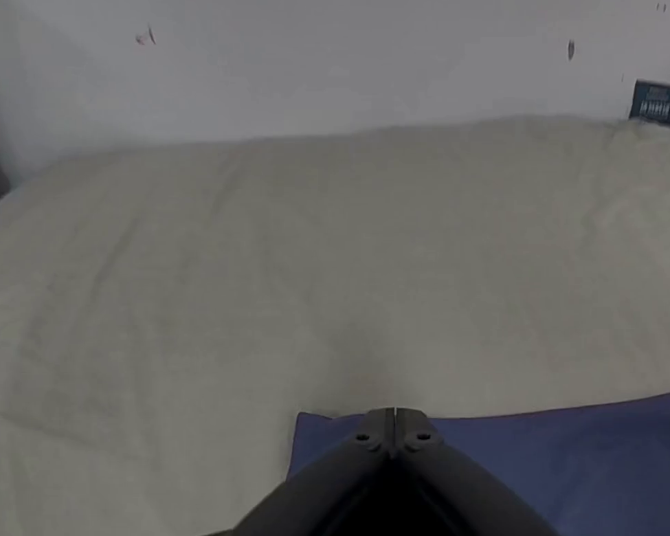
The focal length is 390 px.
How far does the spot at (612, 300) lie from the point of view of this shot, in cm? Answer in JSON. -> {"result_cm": 34.4}
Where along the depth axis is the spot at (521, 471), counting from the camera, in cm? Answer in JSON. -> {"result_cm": 23.7}
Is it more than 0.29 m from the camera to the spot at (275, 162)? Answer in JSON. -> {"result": true}
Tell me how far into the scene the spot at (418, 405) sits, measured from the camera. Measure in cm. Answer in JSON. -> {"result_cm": 29.7}
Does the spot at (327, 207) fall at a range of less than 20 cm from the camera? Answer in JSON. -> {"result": false}
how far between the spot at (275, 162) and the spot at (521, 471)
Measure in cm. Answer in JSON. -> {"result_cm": 61.8}
